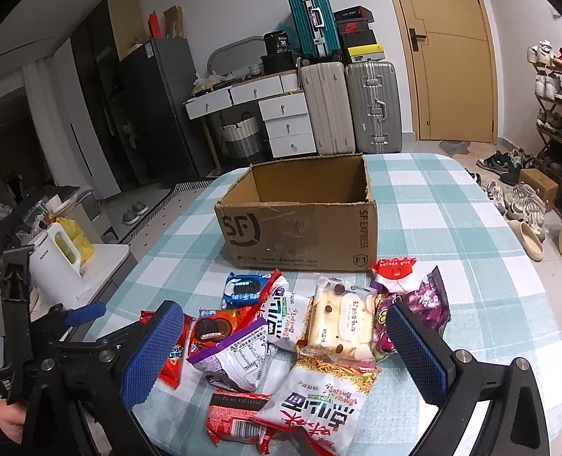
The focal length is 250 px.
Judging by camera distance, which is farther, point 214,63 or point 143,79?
point 214,63

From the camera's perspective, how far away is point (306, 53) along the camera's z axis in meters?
1.407

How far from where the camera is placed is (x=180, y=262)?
420mm

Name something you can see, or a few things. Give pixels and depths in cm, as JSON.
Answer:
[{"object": "box", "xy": [297, 220], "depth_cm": 27.9}]

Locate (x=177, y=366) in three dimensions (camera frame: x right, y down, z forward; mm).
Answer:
(-123, 162, 237)

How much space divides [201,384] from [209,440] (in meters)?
0.068

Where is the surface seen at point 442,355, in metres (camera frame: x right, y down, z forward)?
(0.055, 0.043, 0.062)

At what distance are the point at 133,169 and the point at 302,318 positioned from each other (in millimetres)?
2847

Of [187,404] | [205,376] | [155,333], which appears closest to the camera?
[155,333]

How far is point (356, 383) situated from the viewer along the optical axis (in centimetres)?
16.5

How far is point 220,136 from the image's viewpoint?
199.7 cm

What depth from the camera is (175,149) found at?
6.639 feet

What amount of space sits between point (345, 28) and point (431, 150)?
3.905ft

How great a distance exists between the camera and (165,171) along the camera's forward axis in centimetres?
222.7

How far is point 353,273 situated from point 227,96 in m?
1.783

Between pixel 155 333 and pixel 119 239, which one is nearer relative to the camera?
pixel 155 333

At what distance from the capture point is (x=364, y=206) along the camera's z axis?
0.245 m

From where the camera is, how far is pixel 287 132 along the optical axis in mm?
1769
